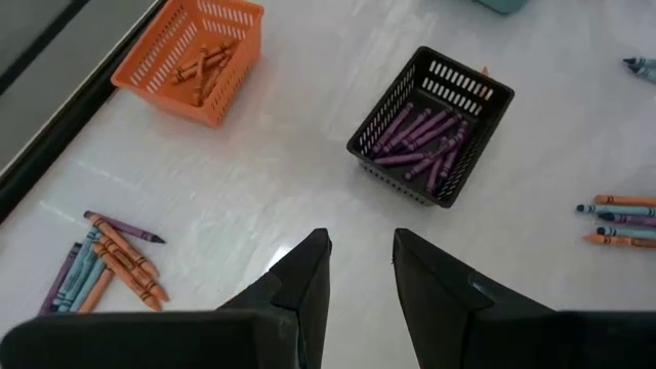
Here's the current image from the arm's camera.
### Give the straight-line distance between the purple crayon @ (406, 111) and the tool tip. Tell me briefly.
roughly 12.0 inches

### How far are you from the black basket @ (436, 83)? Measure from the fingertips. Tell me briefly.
12.7 inches, roughly.

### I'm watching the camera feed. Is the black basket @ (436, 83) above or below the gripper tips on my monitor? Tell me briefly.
The black basket @ (436, 83) appears above the gripper tips in the image.

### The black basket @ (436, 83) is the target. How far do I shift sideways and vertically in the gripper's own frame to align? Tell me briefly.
Go 4.3 inches right and 1.4 inches up.

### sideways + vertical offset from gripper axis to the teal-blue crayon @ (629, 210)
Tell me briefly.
Shift 11.8 inches right and 3.3 inches down.

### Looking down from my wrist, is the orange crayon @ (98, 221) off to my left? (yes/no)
Yes.

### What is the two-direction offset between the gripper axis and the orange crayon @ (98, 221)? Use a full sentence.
It's 9.5 inches left and 3.5 inches down in the gripper's frame.

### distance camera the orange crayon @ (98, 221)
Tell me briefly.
The camera is 12.8 inches from the orange crayon @ (98, 221).

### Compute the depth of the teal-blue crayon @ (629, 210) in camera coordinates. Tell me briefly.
13.4 inches or so.

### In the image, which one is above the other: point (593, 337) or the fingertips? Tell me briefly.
In the image, the fingertips are above point (593, 337).

